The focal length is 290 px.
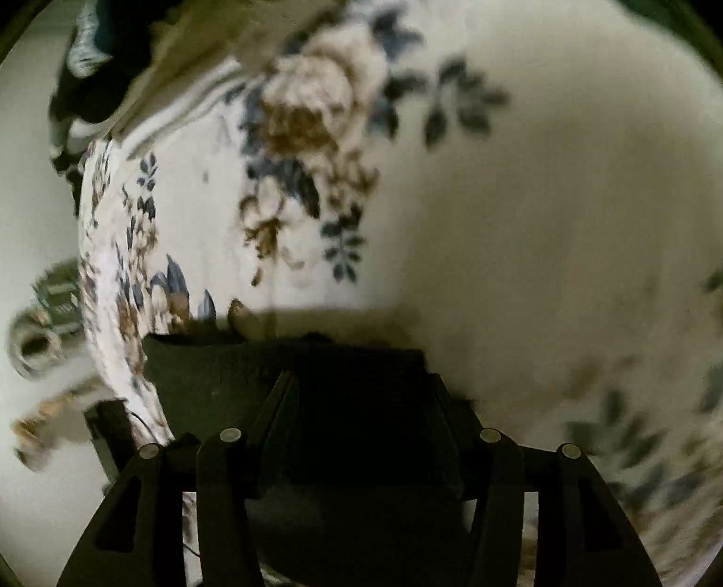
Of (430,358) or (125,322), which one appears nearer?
(430,358)

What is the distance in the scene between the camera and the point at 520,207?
110mm

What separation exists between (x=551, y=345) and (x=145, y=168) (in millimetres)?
380

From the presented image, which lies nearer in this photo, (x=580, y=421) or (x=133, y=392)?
(x=580, y=421)

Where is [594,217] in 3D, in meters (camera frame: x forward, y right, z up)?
(0.094, 0.104, 0.035)

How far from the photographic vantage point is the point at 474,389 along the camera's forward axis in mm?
135

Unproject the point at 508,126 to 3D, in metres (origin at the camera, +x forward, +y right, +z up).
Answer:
(0.102, 0.066, 0.076)

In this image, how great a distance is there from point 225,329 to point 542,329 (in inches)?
8.19

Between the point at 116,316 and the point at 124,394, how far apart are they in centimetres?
17.4

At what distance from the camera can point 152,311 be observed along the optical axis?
255mm

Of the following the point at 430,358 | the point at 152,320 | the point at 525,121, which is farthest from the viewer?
the point at 152,320

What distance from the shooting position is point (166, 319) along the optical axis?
0.24 m

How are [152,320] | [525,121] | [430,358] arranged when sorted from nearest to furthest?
[525,121] → [430,358] → [152,320]

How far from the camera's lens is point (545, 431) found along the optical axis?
120mm

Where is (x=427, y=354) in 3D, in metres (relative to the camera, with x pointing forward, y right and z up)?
(0.142, 0.033, -0.031)

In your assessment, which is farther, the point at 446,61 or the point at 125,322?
the point at 125,322

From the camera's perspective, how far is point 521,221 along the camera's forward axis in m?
0.11

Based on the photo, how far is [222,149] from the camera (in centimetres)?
17.2

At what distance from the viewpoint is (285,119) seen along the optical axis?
0.15 meters

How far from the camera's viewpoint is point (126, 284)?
0.923 feet

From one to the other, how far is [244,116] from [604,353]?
0.838 ft

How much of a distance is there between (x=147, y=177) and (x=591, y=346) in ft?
1.27
